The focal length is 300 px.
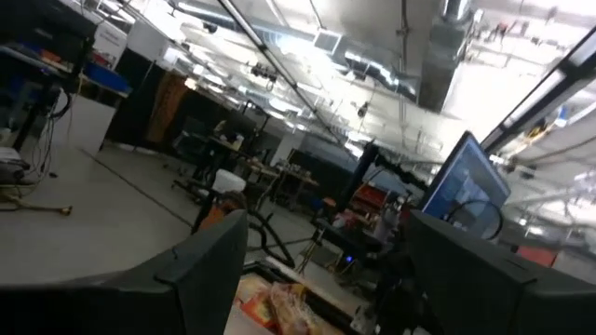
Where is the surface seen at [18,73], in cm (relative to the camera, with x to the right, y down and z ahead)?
(-242.4, -83.5, 256.8)

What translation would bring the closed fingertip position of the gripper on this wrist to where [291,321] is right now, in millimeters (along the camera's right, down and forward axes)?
(-27, 275, 474)

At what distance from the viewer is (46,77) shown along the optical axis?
2696 mm

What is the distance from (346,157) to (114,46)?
417.1 centimetres

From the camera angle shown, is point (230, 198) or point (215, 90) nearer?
point (230, 198)

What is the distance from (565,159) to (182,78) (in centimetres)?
615.3

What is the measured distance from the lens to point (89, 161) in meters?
4.114

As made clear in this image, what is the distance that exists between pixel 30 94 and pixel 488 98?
5.027 meters

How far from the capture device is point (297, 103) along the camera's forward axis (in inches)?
213.83

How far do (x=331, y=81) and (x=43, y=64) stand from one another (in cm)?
388.5

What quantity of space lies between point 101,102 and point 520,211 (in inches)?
250.14

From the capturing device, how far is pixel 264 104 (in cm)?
550.7

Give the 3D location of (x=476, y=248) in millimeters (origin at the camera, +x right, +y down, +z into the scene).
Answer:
(43, 19, 74)

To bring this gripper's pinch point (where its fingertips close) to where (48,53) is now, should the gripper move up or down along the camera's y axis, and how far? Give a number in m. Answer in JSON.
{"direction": "up", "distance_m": 1.036}

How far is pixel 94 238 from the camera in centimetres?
235.0

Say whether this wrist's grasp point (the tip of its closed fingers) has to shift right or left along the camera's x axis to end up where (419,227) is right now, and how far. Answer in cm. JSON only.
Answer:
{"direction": "right", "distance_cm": 2.7}

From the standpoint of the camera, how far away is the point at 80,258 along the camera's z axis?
79.45 inches

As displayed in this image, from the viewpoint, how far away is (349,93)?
16.987ft

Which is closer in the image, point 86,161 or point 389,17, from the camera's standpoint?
point 389,17

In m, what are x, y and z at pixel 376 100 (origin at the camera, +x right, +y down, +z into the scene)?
(1.260, -1.147, 4.988)

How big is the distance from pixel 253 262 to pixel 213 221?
2614 millimetres

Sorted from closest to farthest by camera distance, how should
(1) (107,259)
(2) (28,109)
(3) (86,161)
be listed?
(1) (107,259), (2) (28,109), (3) (86,161)

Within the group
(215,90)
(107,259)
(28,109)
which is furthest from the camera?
(215,90)

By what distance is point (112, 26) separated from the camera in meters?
4.632

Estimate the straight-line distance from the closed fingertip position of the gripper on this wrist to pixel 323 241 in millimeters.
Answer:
1270

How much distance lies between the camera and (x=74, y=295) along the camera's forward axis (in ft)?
0.116
